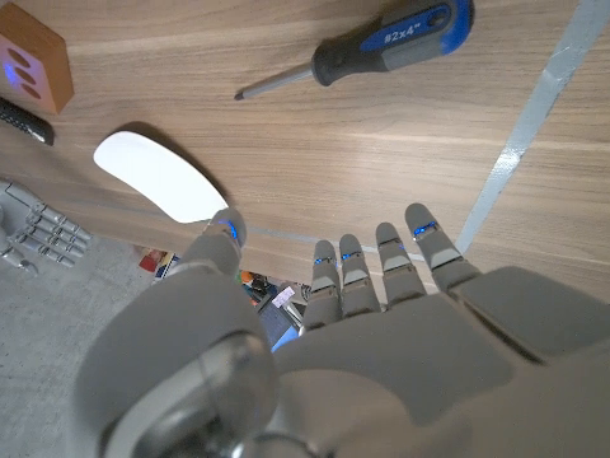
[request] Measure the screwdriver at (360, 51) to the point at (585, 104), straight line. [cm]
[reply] 17.7 cm
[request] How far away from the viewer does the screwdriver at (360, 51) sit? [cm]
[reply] 21.4 cm
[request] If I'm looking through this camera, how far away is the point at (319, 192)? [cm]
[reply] 41.8 cm
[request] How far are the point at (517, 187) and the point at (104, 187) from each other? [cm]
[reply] 76.8 cm
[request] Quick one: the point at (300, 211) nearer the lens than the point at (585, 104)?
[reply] No
